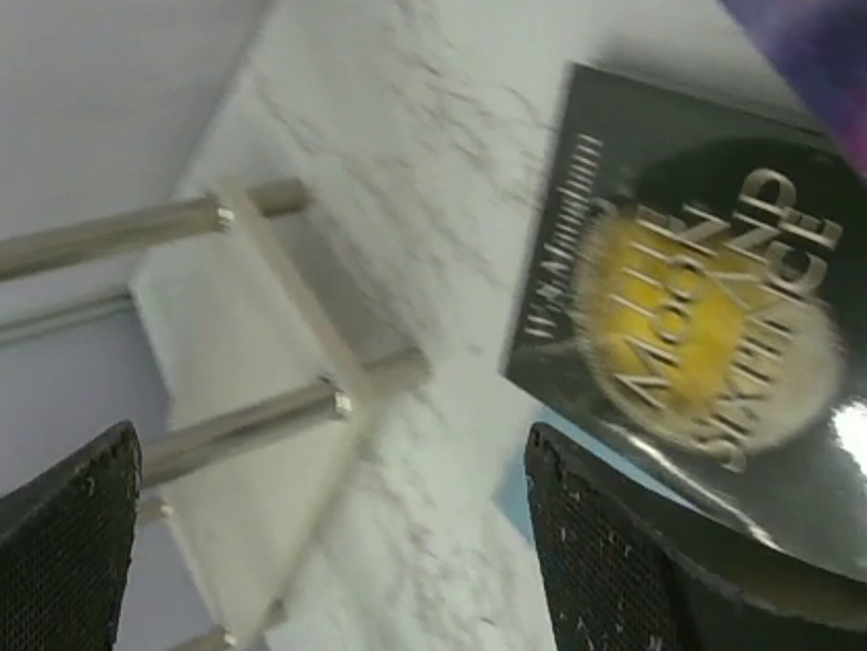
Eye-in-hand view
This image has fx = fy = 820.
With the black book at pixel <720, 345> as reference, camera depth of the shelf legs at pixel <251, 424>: farther.
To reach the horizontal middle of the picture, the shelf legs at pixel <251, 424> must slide right.
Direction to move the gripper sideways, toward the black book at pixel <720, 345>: right.
